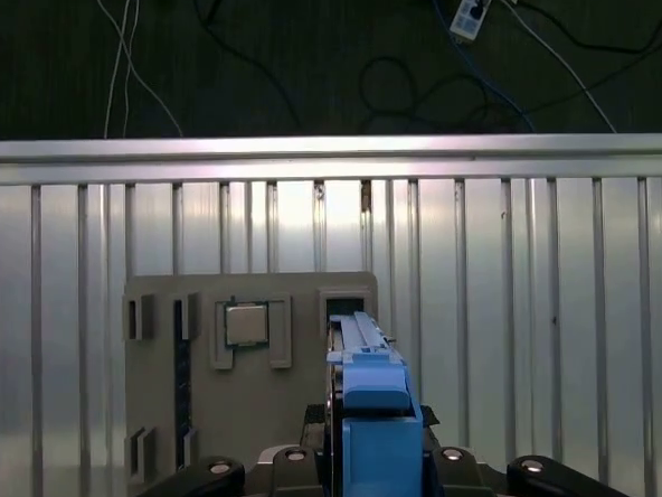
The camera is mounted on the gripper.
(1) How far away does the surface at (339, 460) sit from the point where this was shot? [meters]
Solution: 0.124 m
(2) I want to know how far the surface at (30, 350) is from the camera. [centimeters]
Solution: 37.3 cm
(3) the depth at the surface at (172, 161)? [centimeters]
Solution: 38.0 cm
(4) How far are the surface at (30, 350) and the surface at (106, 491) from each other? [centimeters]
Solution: 13.5 cm
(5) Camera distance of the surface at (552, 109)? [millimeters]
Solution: 1234 mm
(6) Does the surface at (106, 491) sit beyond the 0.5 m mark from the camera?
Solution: no
